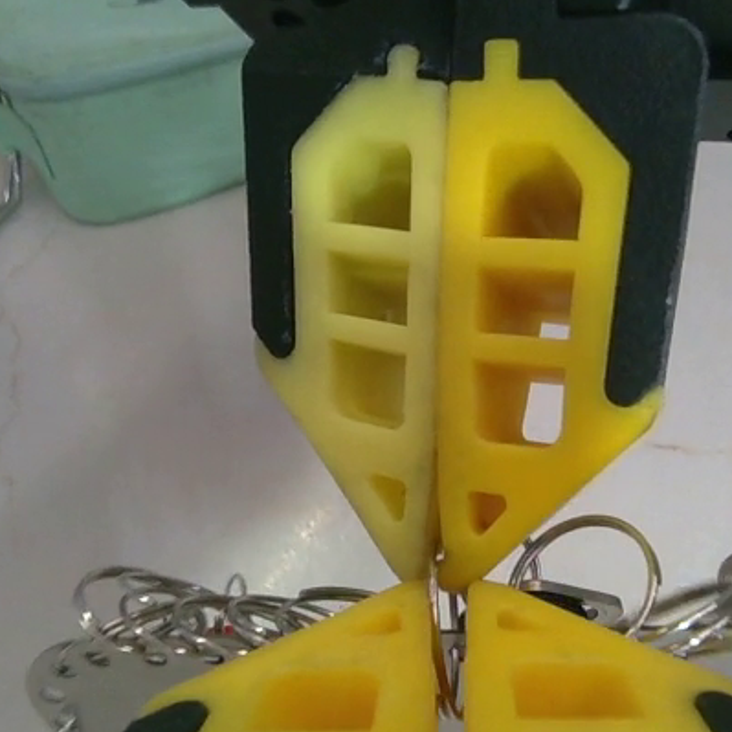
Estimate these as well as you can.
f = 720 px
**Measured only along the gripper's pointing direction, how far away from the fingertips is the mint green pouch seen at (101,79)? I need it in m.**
0.329

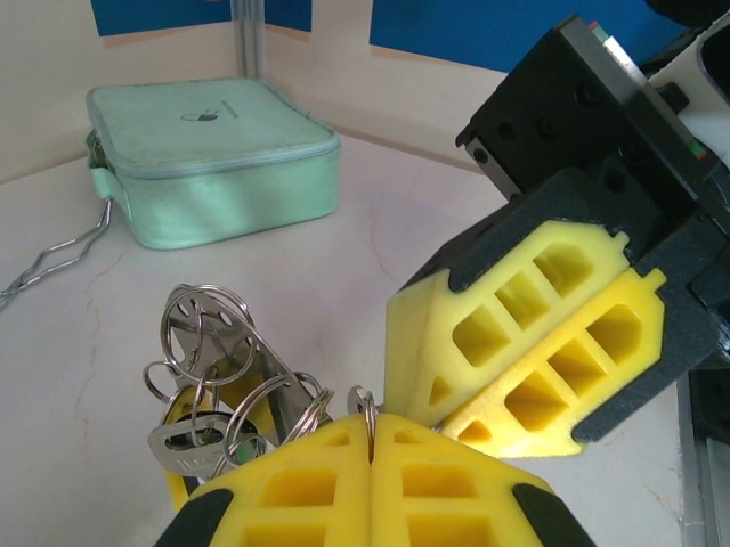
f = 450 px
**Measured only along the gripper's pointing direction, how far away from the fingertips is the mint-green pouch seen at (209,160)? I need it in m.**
0.335

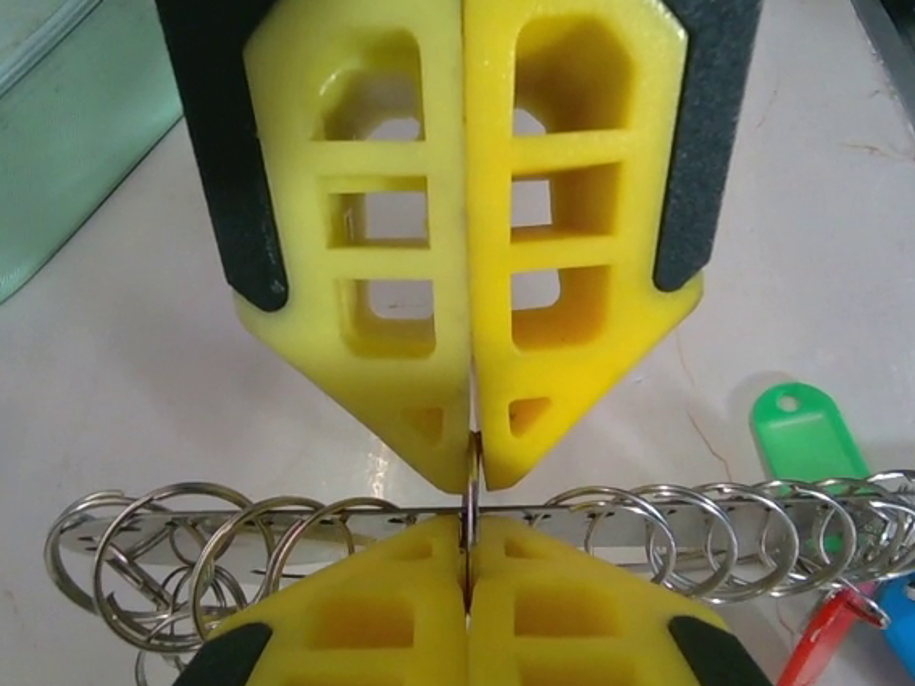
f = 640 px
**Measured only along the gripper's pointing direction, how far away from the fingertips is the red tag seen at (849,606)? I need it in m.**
0.032

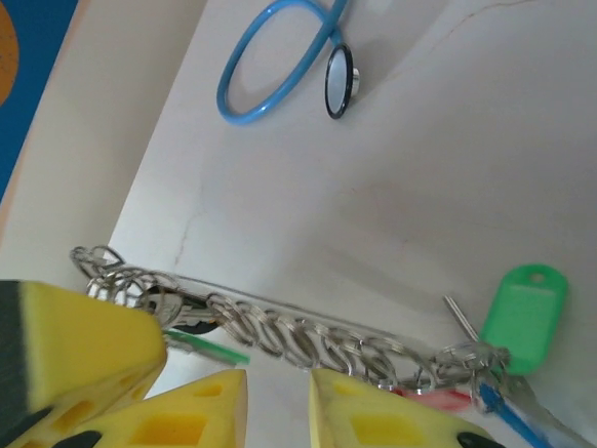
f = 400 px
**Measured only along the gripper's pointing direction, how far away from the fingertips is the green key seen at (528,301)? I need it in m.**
0.061

